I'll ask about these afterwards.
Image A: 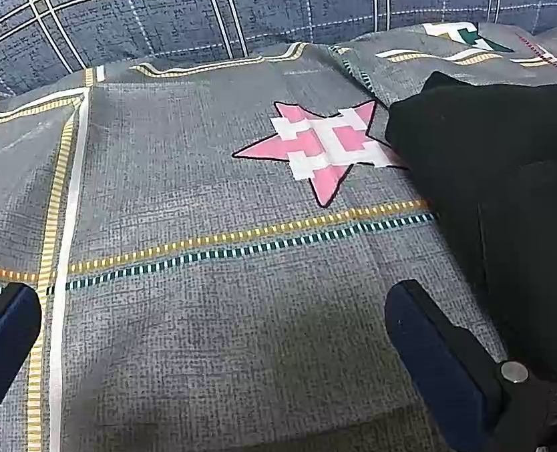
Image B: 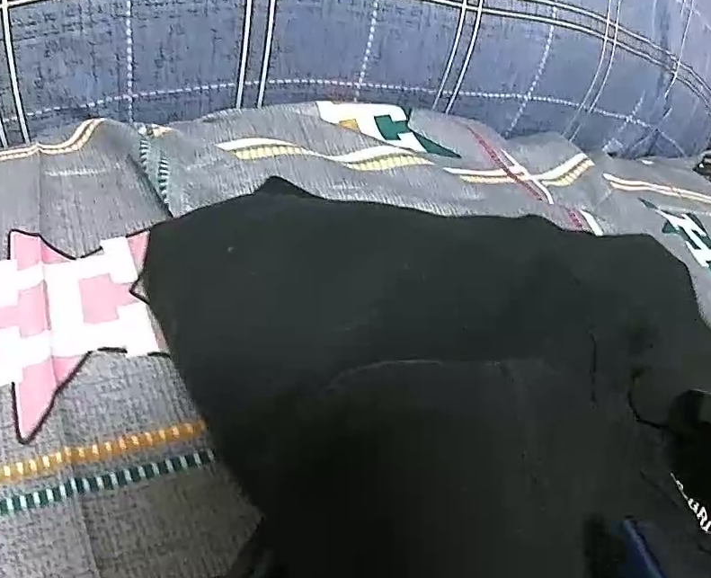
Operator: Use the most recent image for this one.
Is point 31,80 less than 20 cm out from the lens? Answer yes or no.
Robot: No
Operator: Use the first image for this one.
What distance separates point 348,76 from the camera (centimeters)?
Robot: 29.4 cm
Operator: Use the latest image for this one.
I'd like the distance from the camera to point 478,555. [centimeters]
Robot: 8.4 cm
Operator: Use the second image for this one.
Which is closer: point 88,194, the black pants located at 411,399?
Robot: The black pants located at 411,399
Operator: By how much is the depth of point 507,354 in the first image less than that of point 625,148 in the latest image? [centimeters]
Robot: 39.1 cm
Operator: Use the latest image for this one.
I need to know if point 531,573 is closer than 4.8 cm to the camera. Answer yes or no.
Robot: No
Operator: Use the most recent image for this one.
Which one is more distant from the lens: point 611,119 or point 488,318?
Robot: Point 611,119
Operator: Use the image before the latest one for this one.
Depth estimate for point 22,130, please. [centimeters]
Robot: 27.1 cm
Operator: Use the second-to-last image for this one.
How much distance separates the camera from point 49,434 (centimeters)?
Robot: 13.0 cm
